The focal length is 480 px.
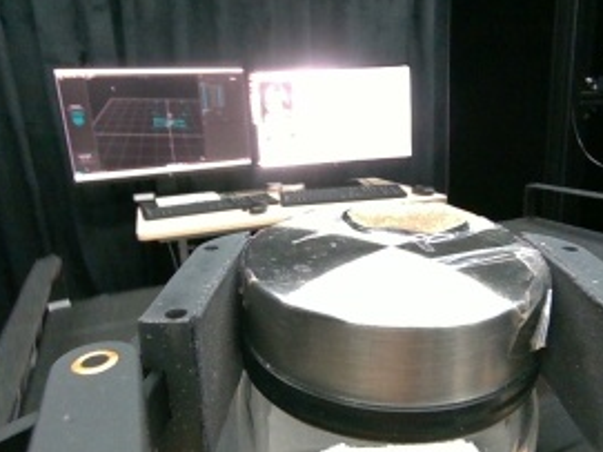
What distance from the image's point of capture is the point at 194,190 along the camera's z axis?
2114 mm

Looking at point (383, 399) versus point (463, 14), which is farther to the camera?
point (463, 14)

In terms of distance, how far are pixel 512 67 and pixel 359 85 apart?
0.874 meters

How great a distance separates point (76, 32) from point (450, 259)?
227.8 centimetres

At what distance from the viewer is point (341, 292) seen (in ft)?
0.241

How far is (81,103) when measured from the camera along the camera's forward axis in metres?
1.841

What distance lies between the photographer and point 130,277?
2147 millimetres

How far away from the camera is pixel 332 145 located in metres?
2.119

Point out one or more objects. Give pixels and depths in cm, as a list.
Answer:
- jar (392, 341): 6.7 cm

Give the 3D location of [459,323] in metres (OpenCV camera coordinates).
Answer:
(0.022, 0.014, 0.066)

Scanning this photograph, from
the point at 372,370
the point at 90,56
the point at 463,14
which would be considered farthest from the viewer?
the point at 90,56

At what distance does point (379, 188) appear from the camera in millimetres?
2003

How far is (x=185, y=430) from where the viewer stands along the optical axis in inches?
2.89

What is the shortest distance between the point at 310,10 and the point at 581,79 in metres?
1.356

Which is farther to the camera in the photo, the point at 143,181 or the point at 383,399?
the point at 143,181

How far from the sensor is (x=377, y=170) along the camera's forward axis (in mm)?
2392

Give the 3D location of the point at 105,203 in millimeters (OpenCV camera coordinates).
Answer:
(-810, -91, 2076)

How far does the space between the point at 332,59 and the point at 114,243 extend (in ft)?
4.248
